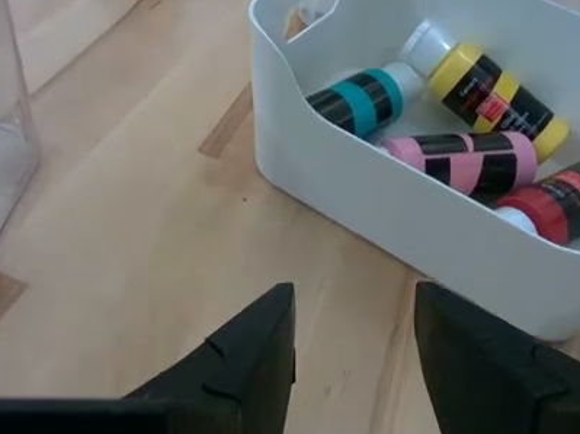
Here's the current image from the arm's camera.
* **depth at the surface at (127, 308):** 18.6 centimetres
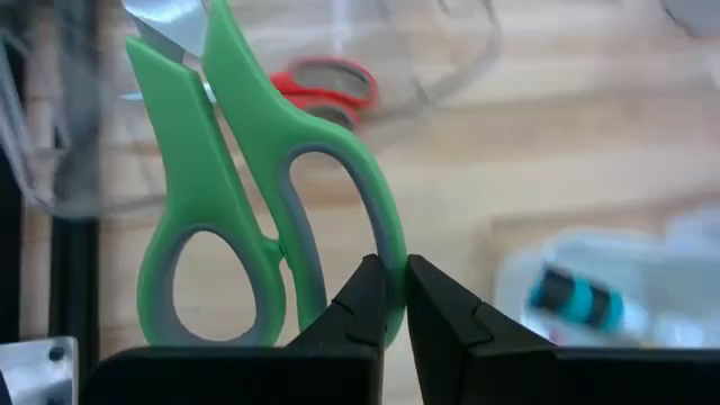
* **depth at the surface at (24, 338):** 24.3 centimetres
